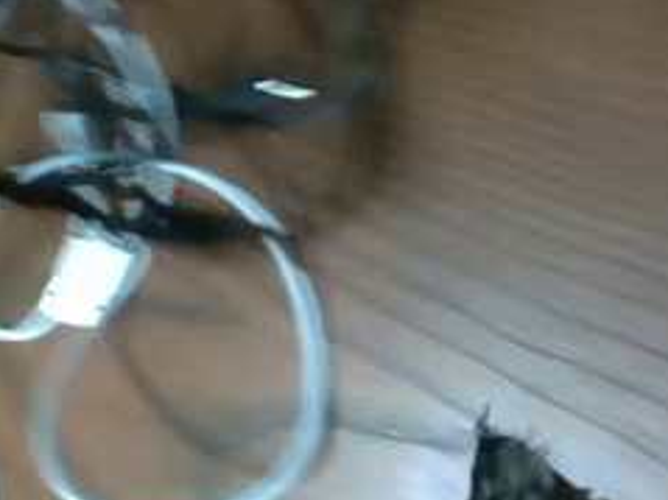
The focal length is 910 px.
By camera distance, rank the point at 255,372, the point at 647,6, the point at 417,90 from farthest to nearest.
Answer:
the point at 255,372 → the point at 417,90 → the point at 647,6

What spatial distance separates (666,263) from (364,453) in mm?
81

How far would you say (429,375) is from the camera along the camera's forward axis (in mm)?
214

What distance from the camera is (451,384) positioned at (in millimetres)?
211

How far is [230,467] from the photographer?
0.242 metres

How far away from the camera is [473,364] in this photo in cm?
20.9

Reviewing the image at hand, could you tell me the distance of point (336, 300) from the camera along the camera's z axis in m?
0.225

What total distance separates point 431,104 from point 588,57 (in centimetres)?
3.5

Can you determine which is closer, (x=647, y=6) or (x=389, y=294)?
(x=647, y=6)

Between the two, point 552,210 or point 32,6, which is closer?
point 552,210

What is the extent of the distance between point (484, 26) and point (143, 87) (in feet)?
0.328

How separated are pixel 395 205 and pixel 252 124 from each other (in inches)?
1.81

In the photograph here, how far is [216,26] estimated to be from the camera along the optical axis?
0.241 meters

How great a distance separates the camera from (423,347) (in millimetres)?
215

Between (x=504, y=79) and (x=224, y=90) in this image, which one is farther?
(x=224, y=90)

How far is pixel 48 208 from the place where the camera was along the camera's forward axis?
27.4 cm

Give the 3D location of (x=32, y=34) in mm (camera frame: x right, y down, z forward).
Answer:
(-96, -69, 276)

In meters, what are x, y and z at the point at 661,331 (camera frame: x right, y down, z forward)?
(0.064, 0.016, 0.190)

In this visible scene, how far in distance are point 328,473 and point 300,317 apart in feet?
0.128

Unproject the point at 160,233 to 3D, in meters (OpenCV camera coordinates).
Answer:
(-0.049, -0.005, 0.252)

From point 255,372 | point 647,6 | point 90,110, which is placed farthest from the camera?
point 90,110

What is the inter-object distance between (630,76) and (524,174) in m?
0.029

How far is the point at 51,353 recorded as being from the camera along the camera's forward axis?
10.80 inches
